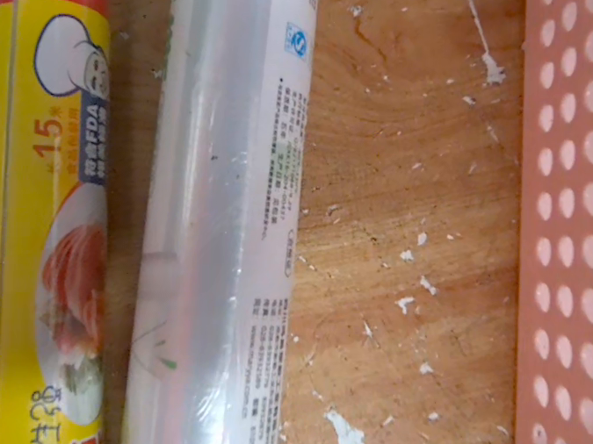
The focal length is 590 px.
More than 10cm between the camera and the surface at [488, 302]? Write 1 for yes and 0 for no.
1
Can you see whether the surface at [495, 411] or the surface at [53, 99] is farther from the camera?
The surface at [495, 411]
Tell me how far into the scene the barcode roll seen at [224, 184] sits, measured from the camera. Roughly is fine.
17cm
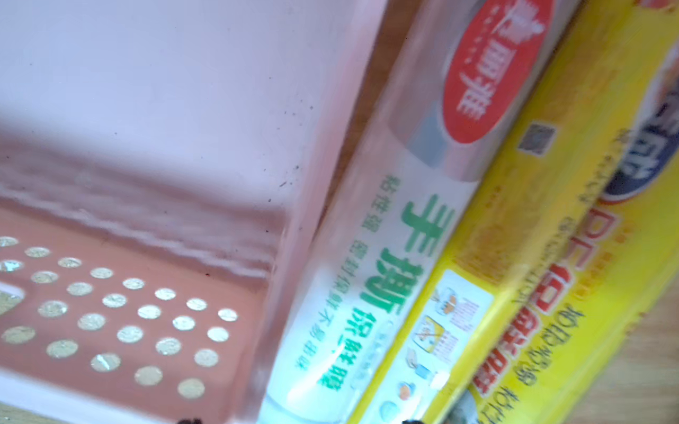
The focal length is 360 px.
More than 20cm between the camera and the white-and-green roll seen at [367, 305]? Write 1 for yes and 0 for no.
0
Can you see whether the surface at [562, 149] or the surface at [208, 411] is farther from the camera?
The surface at [562, 149]
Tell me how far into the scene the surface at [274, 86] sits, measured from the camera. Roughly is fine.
16cm
